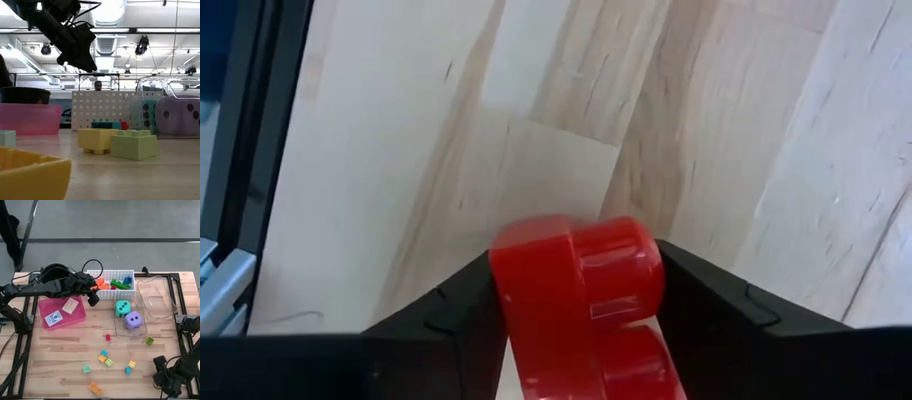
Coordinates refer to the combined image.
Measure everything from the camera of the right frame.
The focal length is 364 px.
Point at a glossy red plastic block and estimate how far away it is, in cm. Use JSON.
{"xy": [583, 290], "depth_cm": 8.4}
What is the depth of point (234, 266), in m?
0.108
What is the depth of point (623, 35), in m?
0.100
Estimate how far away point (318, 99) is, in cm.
10.4
